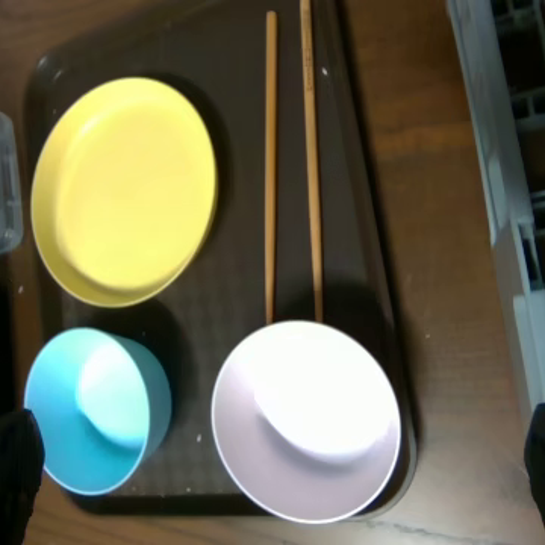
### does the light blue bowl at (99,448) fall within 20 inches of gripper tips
Yes.

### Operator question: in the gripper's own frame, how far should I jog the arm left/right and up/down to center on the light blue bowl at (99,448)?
Left: 5.6 inches; down: 8.9 inches.

